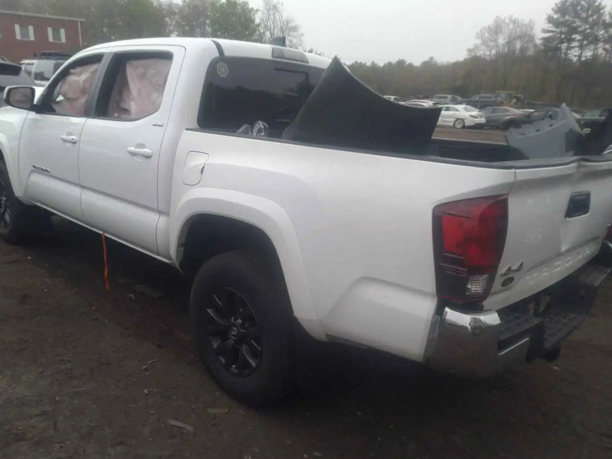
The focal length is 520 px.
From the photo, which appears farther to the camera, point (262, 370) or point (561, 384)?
point (561, 384)

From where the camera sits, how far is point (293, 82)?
12.6ft

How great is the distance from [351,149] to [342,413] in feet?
5.06

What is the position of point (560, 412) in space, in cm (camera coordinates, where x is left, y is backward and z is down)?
(-150, -309, 108)

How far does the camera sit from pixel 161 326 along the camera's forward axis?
3855mm

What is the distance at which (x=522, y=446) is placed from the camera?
2772 mm

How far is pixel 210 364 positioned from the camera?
3067mm

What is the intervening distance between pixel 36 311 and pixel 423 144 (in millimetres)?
3107

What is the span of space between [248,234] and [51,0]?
3097 inches

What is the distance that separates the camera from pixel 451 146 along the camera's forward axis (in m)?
3.83

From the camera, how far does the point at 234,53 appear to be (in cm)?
340

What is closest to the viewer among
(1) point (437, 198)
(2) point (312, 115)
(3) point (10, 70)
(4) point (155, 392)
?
(1) point (437, 198)

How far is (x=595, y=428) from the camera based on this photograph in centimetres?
295

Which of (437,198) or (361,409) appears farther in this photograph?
(361,409)

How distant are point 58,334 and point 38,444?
3.94ft

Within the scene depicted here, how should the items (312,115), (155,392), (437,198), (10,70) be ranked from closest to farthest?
(437,198) < (312,115) < (155,392) < (10,70)

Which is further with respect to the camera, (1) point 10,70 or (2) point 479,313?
(1) point 10,70

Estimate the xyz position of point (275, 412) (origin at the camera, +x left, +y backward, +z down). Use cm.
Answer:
(17, -288, 102)

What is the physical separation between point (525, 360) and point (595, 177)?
3.22ft

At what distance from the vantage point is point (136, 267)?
4.94 m

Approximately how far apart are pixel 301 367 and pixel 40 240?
3894 millimetres

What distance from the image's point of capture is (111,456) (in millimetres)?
2474

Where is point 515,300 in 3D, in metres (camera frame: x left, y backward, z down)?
(-0.93, -2.33, 0.32)
